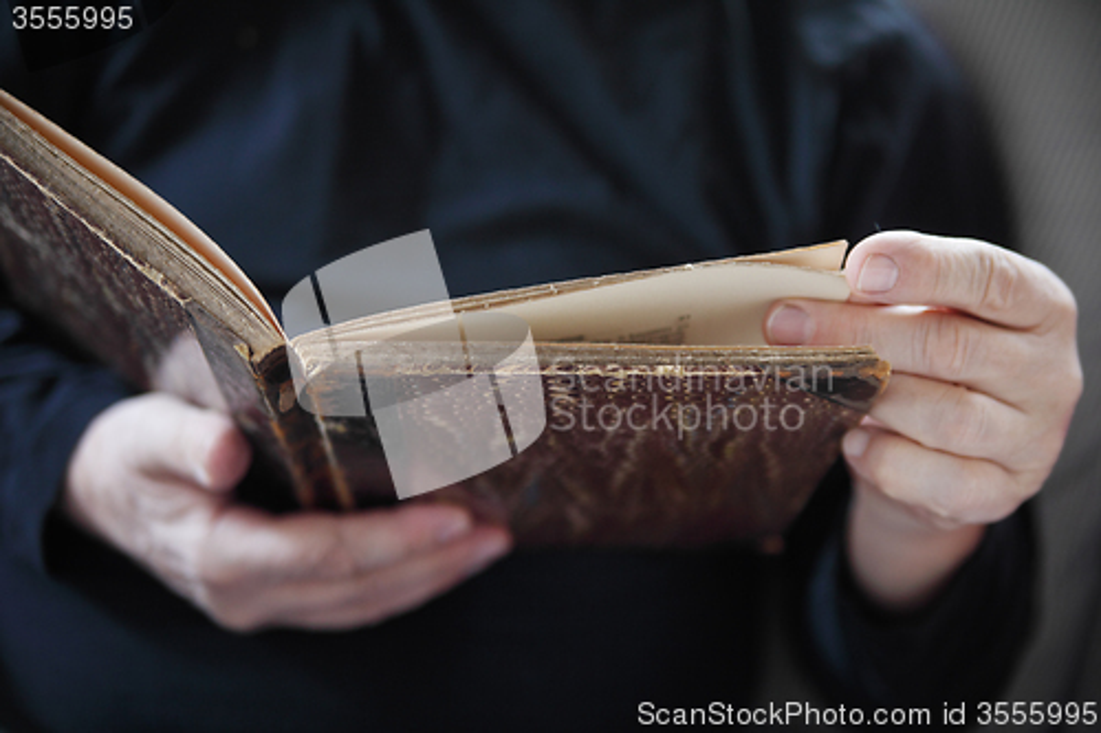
Input: Is the distance from the camera to the spot at pixel (1099,412) smaller than the distance from the camera to the worn brown leather cover at (657,441)? True or false?
Output: false
Input: From where this photo was taken, how far away is the book page at (633,304) in inches? A rough figure will do. Answer in a sentence.
Output: The camera depth at the book page at (633,304) is 8 inches.
Input: Can you tell if the spot at pixel (137,516) is more than 9 inches away from the camera? True or false?
Output: true
Input: What's the range from the camera to the spot at pixel (782,174) in inches? A rough figure will do. Answer in a sentence.
Output: The estimated depth of the spot at pixel (782,174) from the camera is 13 inches.
Input: Please tell me the depth of the spot at pixel (936,27) as seen from the camera. Use inches. A rough figure will do. Answer in a sentence.
Output: From where the picture was taken, the spot at pixel (936,27) is about 14 inches away.
Input: How far apart are the book page at (633,304) and the worn brown leather cover at (657,441) in real space, point to point in inches? A rough figure will do. Answer in a sentence.
Output: Between the book page at (633,304) and the worn brown leather cover at (657,441), the distance is 2 inches.
Input: Estimate, in the real 3D scene, the distance from the spot at pixel (137,516) to the spot at pixel (936,27). Use inches. A rough figure will do. Answer in a sentence.
Output: The segment joining the spot at pixel (137,516) and the spot at pixel (936,27) has a length of 16 inches.
